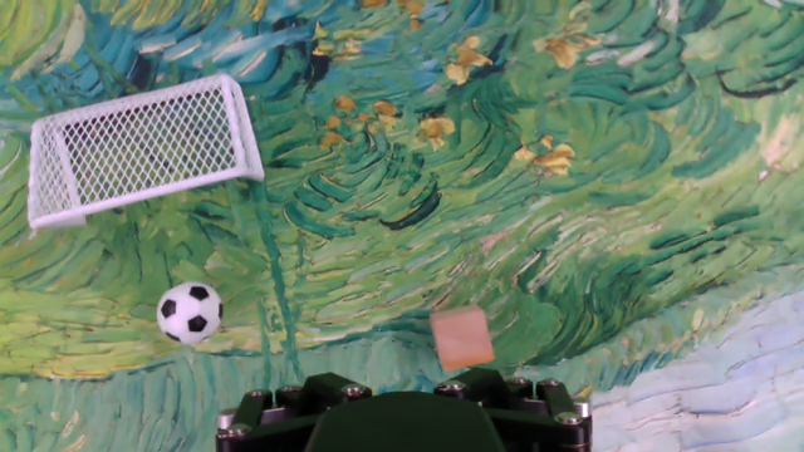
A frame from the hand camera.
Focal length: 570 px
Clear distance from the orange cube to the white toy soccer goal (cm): 12.9 cm
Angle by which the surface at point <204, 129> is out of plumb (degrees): 66 deg
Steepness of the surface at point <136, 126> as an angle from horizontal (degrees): 1 deg
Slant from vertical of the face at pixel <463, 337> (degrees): 84 deg
